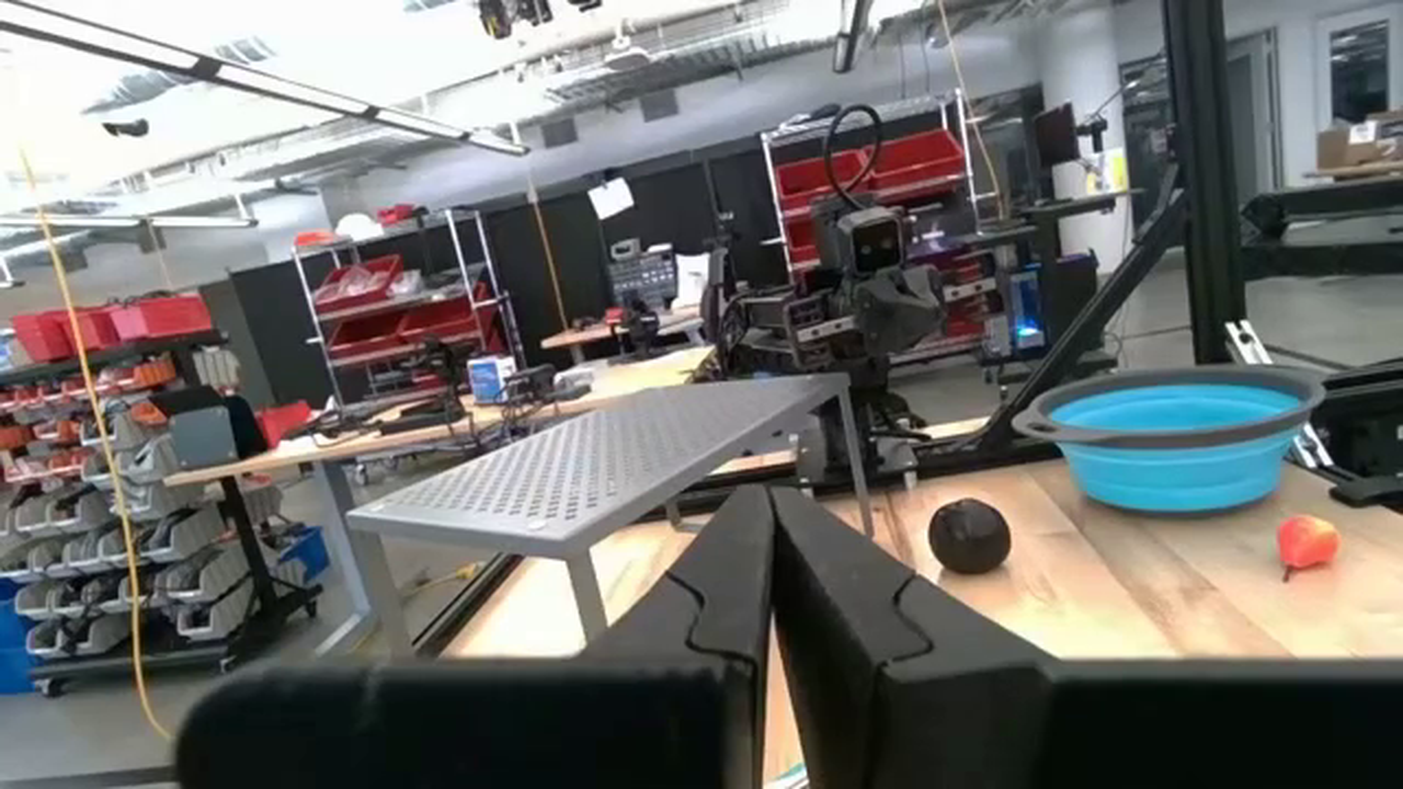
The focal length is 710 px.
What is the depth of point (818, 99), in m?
4.692
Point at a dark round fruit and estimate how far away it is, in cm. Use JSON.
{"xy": [972, 540], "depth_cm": 52.1}
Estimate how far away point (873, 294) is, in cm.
56.8
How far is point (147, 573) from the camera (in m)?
2.612
